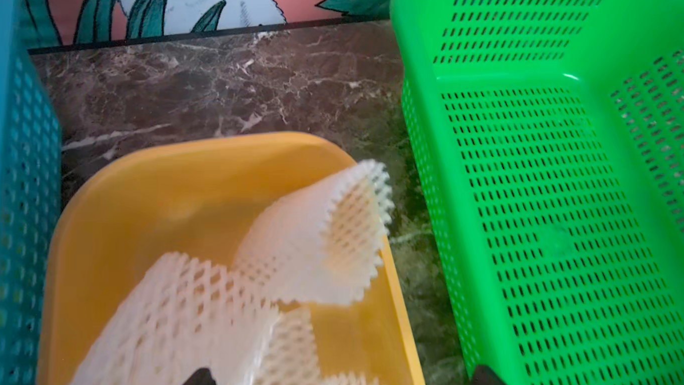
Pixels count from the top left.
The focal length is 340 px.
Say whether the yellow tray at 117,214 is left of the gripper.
Yes

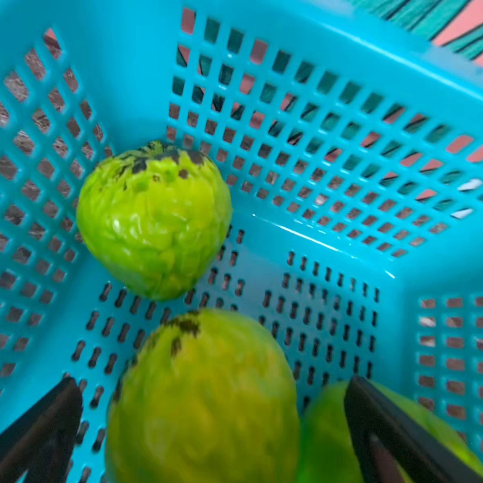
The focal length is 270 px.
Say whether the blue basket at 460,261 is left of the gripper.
No

